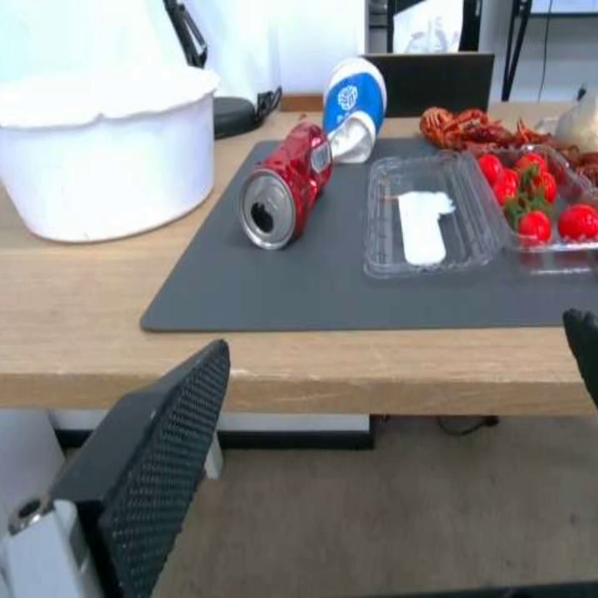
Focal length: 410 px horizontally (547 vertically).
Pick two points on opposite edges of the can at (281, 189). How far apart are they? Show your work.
Real size ~ 13.0 cm
Edges: (255, 243), (314, 124)
Size in the image = sqrt((314 - 255)**2 + (243 - 124)**2) = 133 px
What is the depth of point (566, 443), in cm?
121.2
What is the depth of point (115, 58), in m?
0.799
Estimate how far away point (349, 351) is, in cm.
26.0
